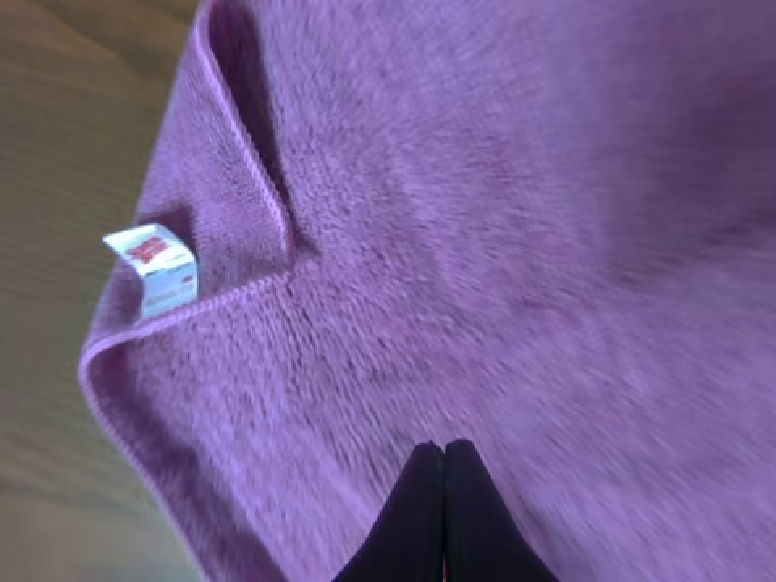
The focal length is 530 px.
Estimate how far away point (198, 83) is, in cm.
17.6
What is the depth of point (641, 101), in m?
0.16
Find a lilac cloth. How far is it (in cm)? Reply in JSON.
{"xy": [565, 220], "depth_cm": 16.6}
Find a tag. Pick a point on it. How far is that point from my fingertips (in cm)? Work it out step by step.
Where the fingertips would meet: pixel (435, 481), depth ≈ 9.5 cm
Tag: pixel (152, 249), depth ≈ 18.5 cm
Ahead = object depth - fingertip depth = 18.5 - 9.5 = 9.0 cm
Right of the fingertips ≈ -10.1 cm
Down from the fingertips ≈ -4.9 cm
Total distance = sqrt(ahead^2 + right^2 + down^2) = sqrt(9.0^2 + (-10.1)^2 + (-4.9)^2) = 14.4 cm
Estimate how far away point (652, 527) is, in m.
0.18
